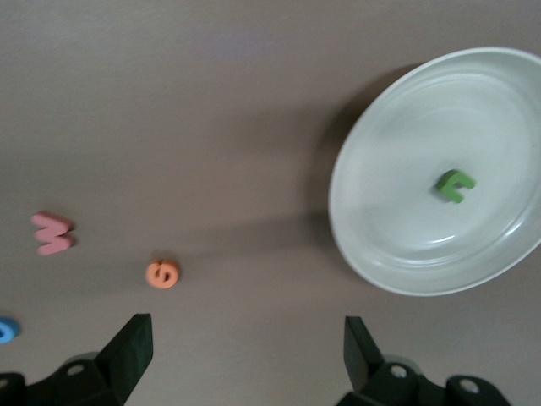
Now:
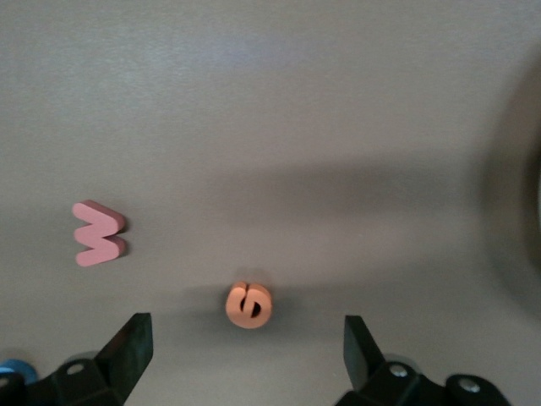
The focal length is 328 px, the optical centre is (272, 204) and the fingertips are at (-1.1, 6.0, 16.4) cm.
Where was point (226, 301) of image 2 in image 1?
[145, 272]
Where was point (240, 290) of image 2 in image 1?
[155, 265]
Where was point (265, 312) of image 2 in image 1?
[174, 277]
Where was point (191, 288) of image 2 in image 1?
[120, 265]
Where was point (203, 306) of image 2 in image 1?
[128, 275]
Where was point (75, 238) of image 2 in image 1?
[35, 237]
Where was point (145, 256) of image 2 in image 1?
[88, 246]
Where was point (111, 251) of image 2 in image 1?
[62, 244]
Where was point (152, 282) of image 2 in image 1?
[94, 262]
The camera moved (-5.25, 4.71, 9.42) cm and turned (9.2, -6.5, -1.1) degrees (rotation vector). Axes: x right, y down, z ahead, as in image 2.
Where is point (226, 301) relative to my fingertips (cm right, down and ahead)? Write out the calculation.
Same point in image 1: (145, 272)
Lens distortion: small
With the camera's turn undone = (145, 272) rotated by (-9.2, 6.5, 1.1) degrees = (180, 323)
Disparity in x = 180 - 226 = -46 px
Pixels from centre = 180 - 272 = -92 px
Depth = (focal length · move right - pixels from centre · move ahead) / disparity = (328 · (-5.25) - (-92) · 9.42) / (-46) = (-1722 - (-866.64)) / (-46) = -855.36 / (-46) = 18.6 cm
Right of the camera = (x - centre x) · depth / focal length = (226 - 272) · 18.6 / 328 = -2.6 cm
Down from the camera = (y - centre y) · depth / focal length = (301 - 204) · 18.6 / 328 = 5.5 cm
From the fingertips = (right, down, depth) - fingertips = (-2.6, 5.5, 18.6) - (-1.1, 6.0, 16.4) = (-1.5, -0.5, 2.2) cm
Between the fingers? no
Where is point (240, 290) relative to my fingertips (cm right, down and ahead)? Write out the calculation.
Same point in image 1: (155, 265)
Lens distortion: small
With the camera's turn undone = (155, 265) rotated by (-9.2, 6.5, 1.1) degrees = (190, 317)
Disparity in x = 190 - 240 = -50 px
Pixels from centre = 190 - 272 = -82 px
Depth = (focal length · move right - pixels from centre · move ahead) / disparity = (328 · (-5.25) - (-82) · 9.42) / (-50) = (-1722 - (-772.44)) / (-50) = -949.56 / (-50) = 19.0 cm
Right of the camera = (x - centre x) · depth / focal length = (240 - 272) · 19.0 / 328 = -1.9 cm
Down from the camera = (y - centre y) · depth / focal length = (290 - 204) · 19.0 / 328 = 5.0 cm
From the fingertips = (right, down, depth) - fingertips = (-1.9, 5.0, 19.0) - (-1.1, 6.0, 16.4) = (-0.8, -1.0, 2.6) cm
Between the fingers? no
